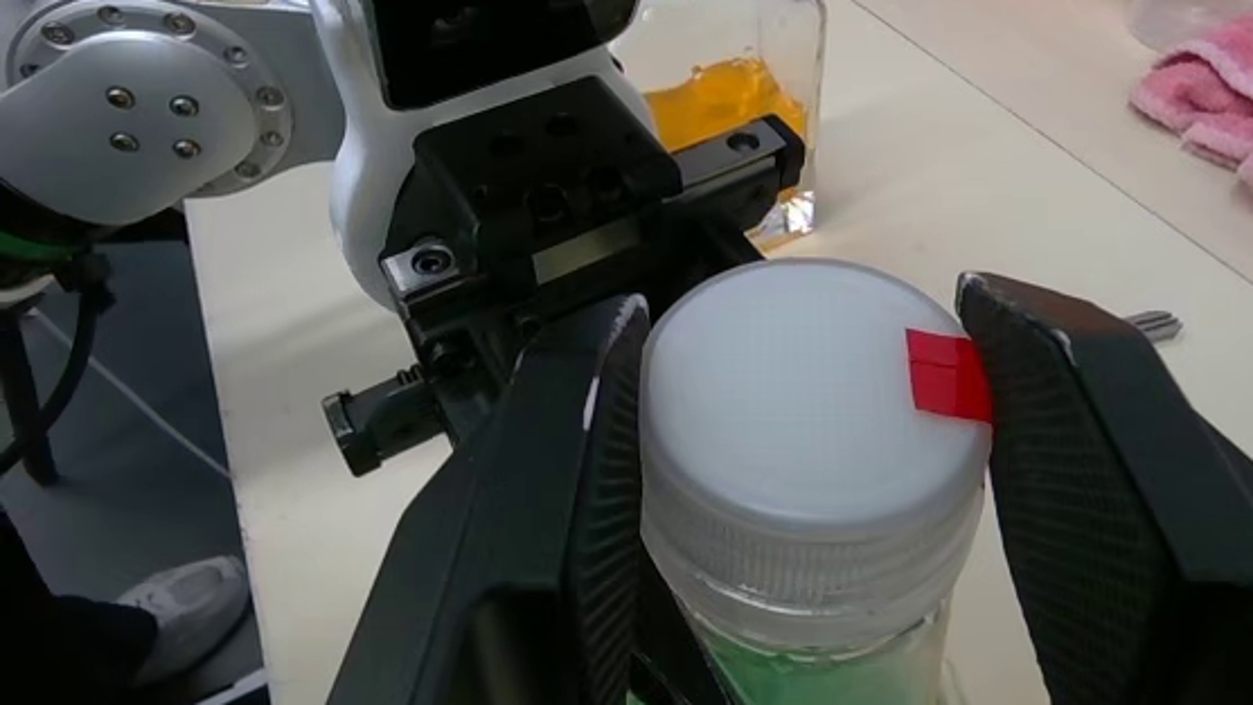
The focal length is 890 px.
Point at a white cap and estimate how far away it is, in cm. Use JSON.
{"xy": [814, 505], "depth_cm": 7.8}
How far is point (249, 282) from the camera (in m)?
0.372
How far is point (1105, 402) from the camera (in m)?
0.070
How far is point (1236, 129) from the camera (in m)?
0.422
